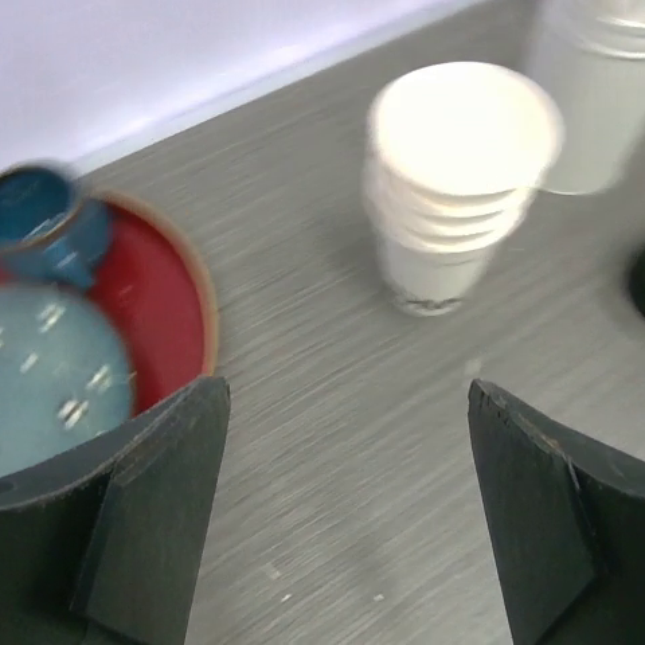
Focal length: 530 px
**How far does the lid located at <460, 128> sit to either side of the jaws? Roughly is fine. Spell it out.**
Six centimetres to the right.

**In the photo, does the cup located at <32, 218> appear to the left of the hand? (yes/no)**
Yes.

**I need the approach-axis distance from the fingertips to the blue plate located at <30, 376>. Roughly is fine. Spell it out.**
Twelve centimetres.

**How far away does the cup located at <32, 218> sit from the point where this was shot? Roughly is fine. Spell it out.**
Thirty-eight centimetres.

